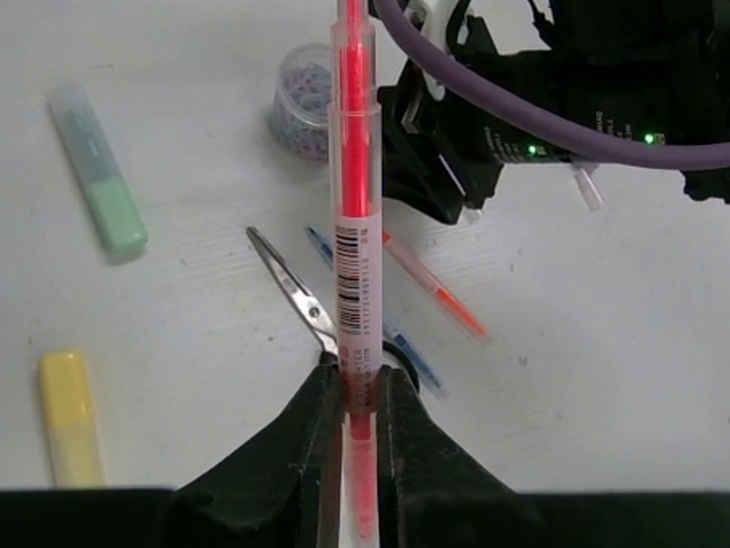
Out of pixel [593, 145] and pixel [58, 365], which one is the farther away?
It would be pixel [58, 365].
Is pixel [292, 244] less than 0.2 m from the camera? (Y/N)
N
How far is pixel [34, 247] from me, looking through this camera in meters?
0.384 m, roughly.
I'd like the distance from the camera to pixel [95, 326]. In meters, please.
It's roughly 0.377 m from the lens.
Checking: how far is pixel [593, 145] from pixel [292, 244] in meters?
The distance is about 0.238 m.
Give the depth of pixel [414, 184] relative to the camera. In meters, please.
0.385 m from the camera.
